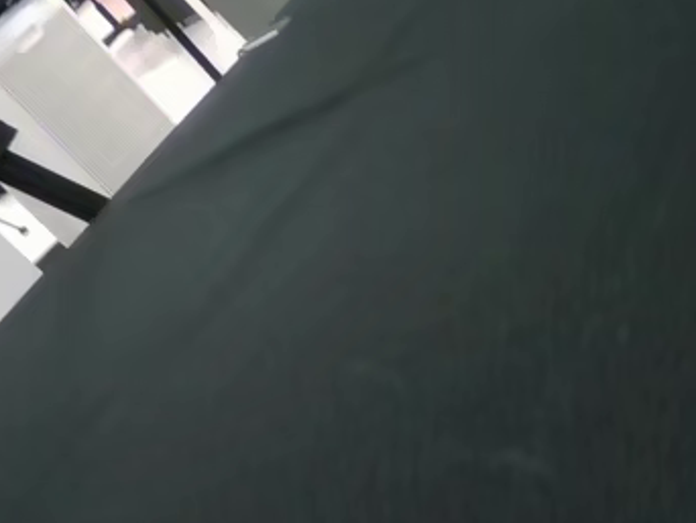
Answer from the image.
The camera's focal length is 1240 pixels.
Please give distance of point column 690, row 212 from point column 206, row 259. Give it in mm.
286 millimetres.
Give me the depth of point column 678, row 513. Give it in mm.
226 millimetres.
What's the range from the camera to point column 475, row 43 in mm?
527 millimetres.
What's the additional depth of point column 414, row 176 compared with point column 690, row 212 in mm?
152 millimetres.
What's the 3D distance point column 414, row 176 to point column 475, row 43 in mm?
100 millimetres.
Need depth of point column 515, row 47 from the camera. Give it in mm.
486 millimetres.
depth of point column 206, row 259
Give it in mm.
549 millimetres.
